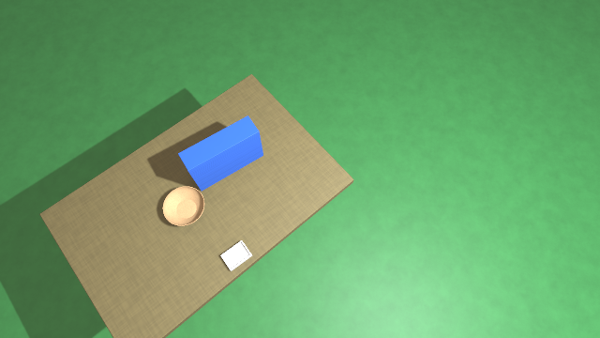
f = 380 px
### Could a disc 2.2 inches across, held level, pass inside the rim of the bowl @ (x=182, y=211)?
Yep.

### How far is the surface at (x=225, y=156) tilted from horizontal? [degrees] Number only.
89

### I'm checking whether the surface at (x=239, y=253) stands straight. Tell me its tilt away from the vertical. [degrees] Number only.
90

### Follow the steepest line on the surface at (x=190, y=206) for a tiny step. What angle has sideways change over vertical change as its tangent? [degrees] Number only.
88

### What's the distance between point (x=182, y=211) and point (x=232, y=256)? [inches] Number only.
7.9

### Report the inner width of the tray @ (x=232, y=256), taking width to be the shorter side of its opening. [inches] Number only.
1.7

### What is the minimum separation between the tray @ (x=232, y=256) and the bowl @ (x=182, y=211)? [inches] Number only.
4.6

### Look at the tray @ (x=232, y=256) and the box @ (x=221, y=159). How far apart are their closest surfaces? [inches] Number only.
7.6

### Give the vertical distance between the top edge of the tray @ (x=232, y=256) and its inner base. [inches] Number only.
0.3

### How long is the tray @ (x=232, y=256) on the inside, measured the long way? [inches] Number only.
2.5

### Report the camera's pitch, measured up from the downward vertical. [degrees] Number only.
24

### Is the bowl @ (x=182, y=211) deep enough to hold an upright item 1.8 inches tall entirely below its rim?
Nope.

